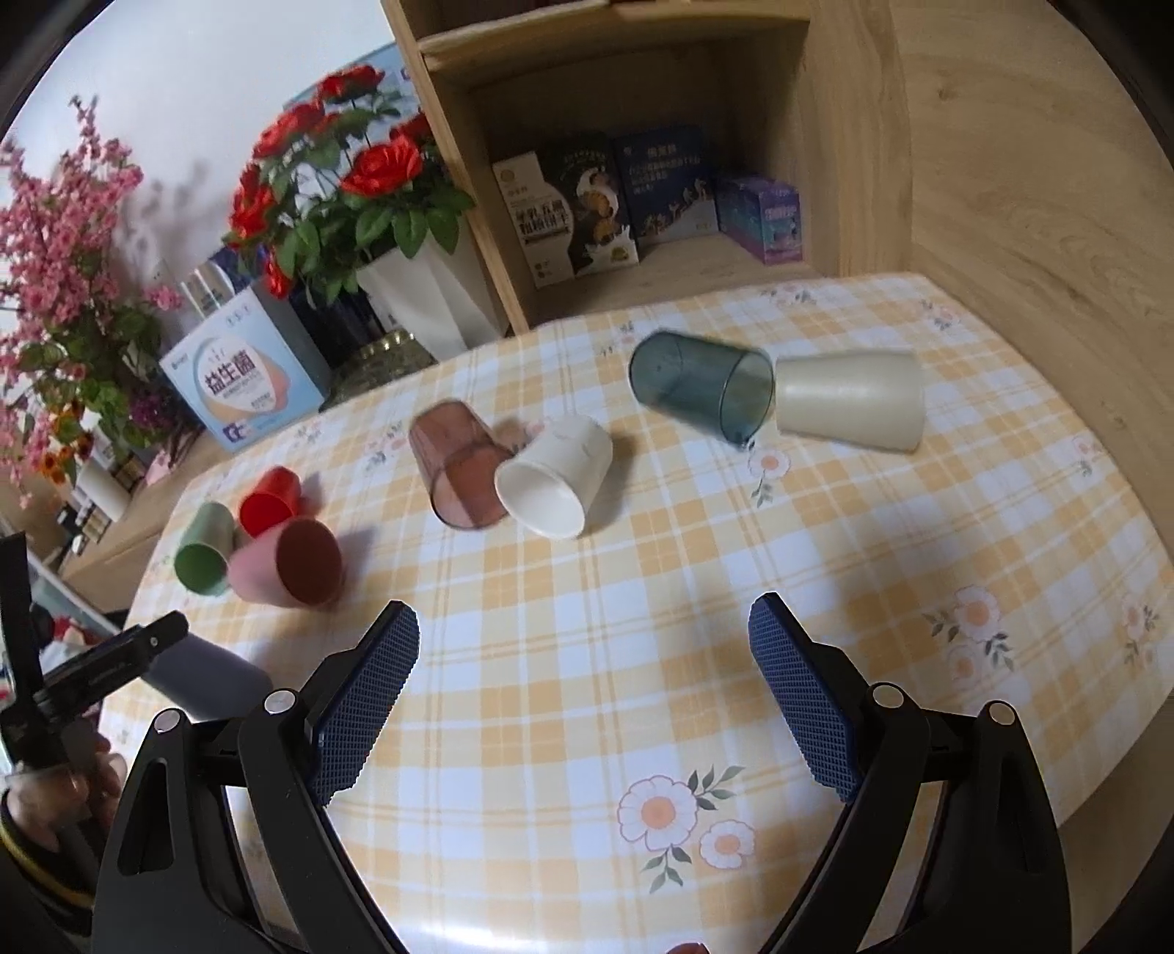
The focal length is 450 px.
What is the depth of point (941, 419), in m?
0.277
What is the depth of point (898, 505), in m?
0.243
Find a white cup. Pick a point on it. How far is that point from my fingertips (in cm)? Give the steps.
Where the fingertips would meet: at (582, 612), depth: about 12.9 cm
White cup: at (556, 468), depth: about 27.0 cm
Ahead = object depth - fingertip depth = 27.0 - 12.9 = 14.1 cm
Right of the fingertips: about -1.5 cm
Down from the fingertips: about -4.8 cm
Total distance = sqrt(ahead^2 + right^2 + down^2) = sqrt(14.1^2 + (-1.5)^2 + (-4.8)^2) = 15.0 cm
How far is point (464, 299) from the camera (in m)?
0.497
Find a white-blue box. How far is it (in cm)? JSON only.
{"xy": [250, 372], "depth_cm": 57.2}
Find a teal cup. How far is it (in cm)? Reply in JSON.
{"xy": [210, 538], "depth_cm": 35.2}
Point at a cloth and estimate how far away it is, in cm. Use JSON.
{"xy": [585, 770], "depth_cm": 19.9}
